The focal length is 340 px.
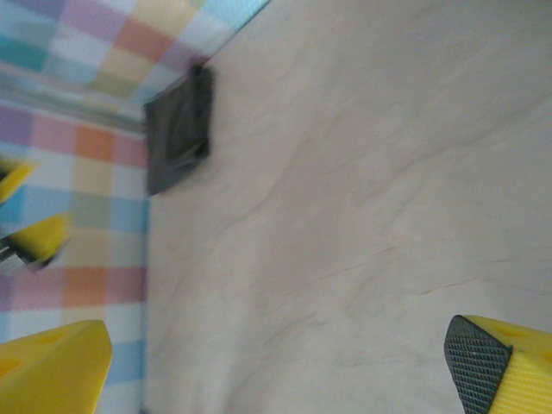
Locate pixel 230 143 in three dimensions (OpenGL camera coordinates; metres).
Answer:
(-0.072, 0.112, -0.590)

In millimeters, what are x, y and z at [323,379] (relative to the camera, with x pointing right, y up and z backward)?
(60, -198, -389)

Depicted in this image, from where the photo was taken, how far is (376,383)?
34.0 cm

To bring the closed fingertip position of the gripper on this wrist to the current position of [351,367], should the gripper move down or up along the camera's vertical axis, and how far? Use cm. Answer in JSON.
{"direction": "down", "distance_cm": 13.7}

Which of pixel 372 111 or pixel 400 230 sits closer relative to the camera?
pixel 400 230

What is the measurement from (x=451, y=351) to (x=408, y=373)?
0.880 ft

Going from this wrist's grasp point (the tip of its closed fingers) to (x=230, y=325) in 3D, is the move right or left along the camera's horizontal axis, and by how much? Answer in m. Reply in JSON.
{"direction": "left", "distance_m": 0.066}

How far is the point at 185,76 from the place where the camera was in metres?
0.74

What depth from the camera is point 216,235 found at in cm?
59.1

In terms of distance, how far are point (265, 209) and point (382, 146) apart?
0.20m

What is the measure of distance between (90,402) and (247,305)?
0.43 metres

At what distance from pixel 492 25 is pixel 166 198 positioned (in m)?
0.65

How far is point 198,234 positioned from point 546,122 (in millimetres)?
526

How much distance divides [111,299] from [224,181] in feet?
1.44

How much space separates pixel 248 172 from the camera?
0.54 m

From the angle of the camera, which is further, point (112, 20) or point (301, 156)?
point (112, 20)

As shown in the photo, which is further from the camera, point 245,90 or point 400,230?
point 245,90

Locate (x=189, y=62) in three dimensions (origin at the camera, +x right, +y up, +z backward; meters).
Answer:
(-0.171, 0.301, -0.696)

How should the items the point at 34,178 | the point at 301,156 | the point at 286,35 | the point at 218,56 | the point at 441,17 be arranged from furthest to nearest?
the point at 34,178 → the point at 218,56 → the point at 286,35 → the point at 301,156 → the point at 441,17

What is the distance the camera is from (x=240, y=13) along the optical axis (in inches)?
22.90

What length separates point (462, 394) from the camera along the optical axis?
8.6 centimetres

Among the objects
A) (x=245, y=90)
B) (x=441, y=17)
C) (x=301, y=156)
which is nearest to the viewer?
(x=441, y=17)

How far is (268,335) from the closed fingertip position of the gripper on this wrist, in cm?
39.7

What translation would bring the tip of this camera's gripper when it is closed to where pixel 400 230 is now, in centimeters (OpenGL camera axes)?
(12.8, 1.2, -24.8)

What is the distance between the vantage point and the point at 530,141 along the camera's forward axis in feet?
0.88

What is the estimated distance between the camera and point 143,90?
0.78 m

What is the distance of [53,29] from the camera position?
597 mm
